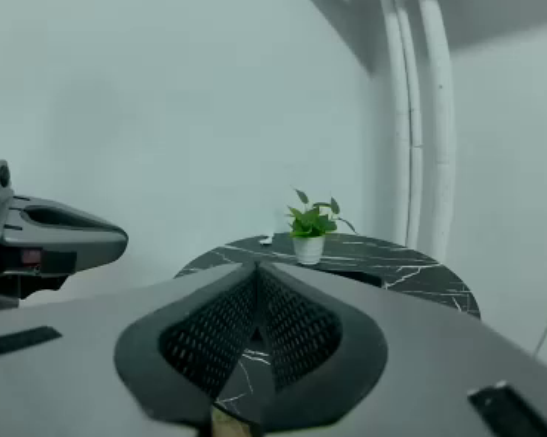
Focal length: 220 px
(1) how far between pixel x=334, y=140 and pixel x=357, y=164
(A) 16.3 in
(B) 8.5 in
Solution: B
(2) Compare the depth of pixel x=284, y=74 and pixel x=334, y=140. Which is farther?
(A) pixel x=334, y=140
(B) pixel x=284, y=74
Solution: A
(3) Distance from camera to pixel x=231, y=208: does it exceed 86 in?
(A) No
(B) Yes
Solution: A
(4) checking depth order, pixel x=357, y=164 or pixel x=105, y=96 nearer the camera?
(A) pixel x=357, y=164
(B) pixel x=105, y=96
Solution: B
(5) How much extra depth does pixel x=373, y=73 have over pixel x=454, y=71?
(A) 21.6 in
(B) 14.9 in
(C) 10.2 in
(D) 7.0 in
Solution: B
(6) Taking depth into account, what's the distance between pixel x=105, y=96 and pixel x=454, y=71?
(A) 98.8 in
(B) 175.2 in
(C) 55.7 in
Solution: C
